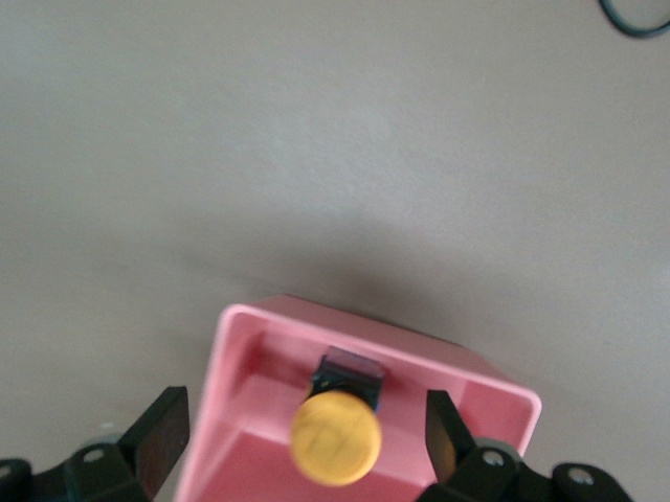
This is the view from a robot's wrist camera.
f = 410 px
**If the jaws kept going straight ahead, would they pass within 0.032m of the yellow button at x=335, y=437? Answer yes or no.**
Yes

